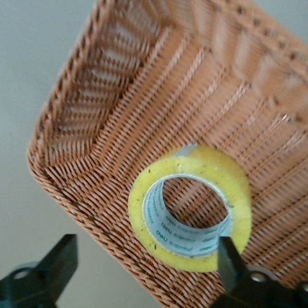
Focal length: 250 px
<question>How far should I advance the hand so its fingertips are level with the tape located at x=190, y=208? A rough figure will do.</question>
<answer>12cm.</answer>
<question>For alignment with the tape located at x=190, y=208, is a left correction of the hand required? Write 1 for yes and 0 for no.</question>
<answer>0</answer>
